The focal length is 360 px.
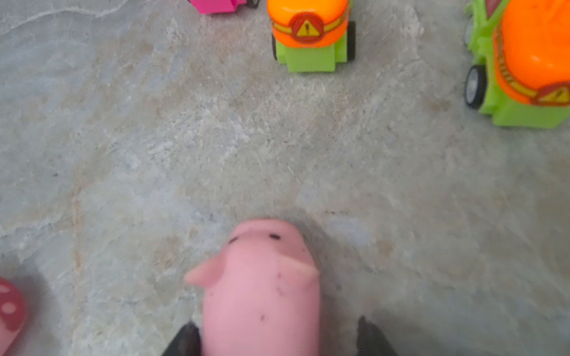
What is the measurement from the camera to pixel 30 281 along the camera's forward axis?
0.12 metres

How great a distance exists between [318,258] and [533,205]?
0.218ft

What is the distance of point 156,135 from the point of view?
0.13 m

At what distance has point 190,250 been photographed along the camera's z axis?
0.12 m

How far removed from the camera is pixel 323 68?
4.89 inches

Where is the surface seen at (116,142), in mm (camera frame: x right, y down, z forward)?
(-65, -13, 135)

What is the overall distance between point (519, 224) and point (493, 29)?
5.5 cm

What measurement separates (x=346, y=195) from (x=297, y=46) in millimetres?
48

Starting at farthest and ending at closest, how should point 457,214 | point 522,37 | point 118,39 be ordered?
1. point 118,39
2. point 457,214
3. point 522,37

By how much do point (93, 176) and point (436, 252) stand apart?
0.396ft

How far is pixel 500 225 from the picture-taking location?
0.11 meters

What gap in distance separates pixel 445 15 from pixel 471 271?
0.09 m

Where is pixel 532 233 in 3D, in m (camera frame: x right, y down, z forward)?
(0.072, 0.015, 0.107)

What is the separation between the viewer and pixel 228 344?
0.09 m

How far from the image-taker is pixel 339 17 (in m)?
0.10

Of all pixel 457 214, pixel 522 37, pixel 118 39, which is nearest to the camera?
pixel 522 37

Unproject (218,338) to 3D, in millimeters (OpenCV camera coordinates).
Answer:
(-16, 35, 87)

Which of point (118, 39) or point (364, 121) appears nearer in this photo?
point (364, 121)

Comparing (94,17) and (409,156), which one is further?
(94,17)

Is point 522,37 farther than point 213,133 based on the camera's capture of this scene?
No

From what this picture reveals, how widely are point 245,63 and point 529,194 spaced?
0.348ft

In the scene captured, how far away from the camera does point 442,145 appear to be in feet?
0.39

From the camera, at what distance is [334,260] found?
11.2 centimetres
